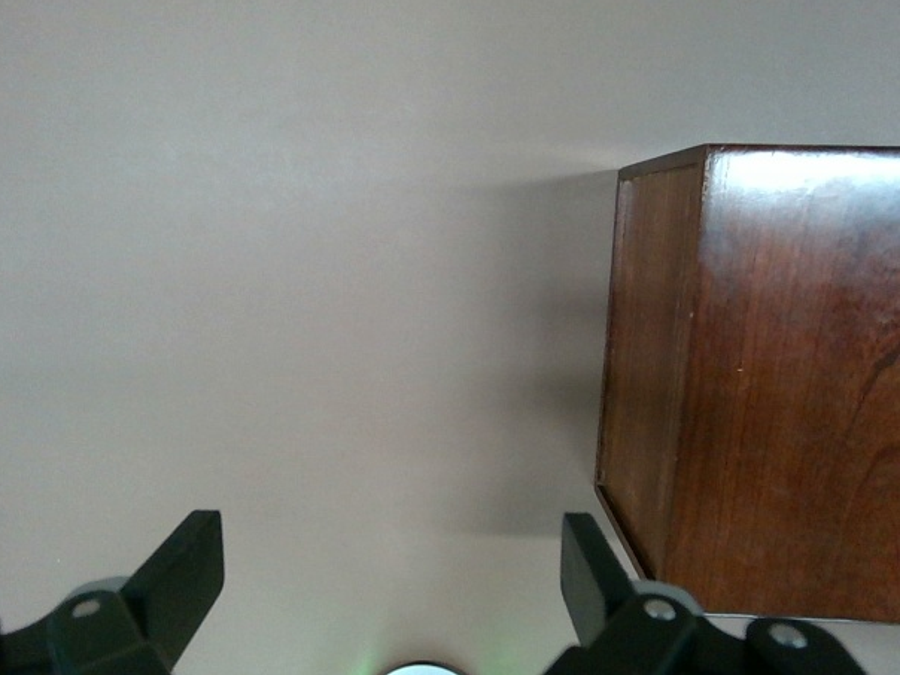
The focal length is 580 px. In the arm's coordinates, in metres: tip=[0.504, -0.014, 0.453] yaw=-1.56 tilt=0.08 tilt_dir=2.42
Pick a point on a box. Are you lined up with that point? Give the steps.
Box: at (759, 379)
Where the gripper would land: (441, 320)
Offset right in the image: about 0.228 m
Offset up in the image: about -0.014 m
Image right, in the arm's axes = (cos(yaw), sin(yaw)) = (cos(-1.56), sin(-1.56)) = (0.011, -1.000)
Image up, in the arm's axes = (-sin(yaw), cos(yaw)) = (1.000, 0.011)
Move = offset right * image right + offset up * image up = 0.228 * (0.011, -1.000) + (-0.014) * (1.000, 0.011) = (-0.011, -0.228) m
Target = tip + move = (0.504, -0.014) + (-0.011, -0.228) = (0.493, -0.242) m
Length of the move = sqrt((-0.011)^2 + (-0.228)^2) = 0.228 m
Lined up (within 0.02 m)? 0.228 >= 0.02, so no
